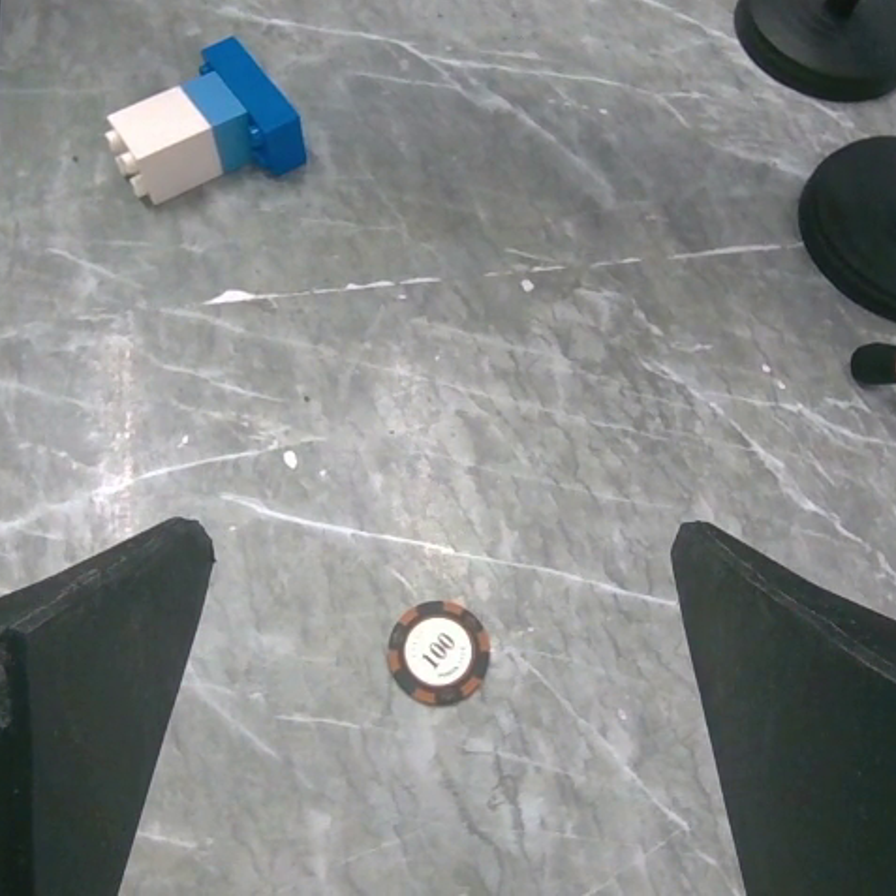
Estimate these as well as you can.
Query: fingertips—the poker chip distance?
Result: Right now, the poker chip is 18.4 centimeters from the gripper tips.
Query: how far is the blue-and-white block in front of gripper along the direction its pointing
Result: The fingertips would come level with the blue-and-white block after a forward move of 27.7 centimeters.
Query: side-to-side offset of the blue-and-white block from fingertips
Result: The lateral move that lines the hand up with the blue-and-white block is 11.6 centimeters to the left.
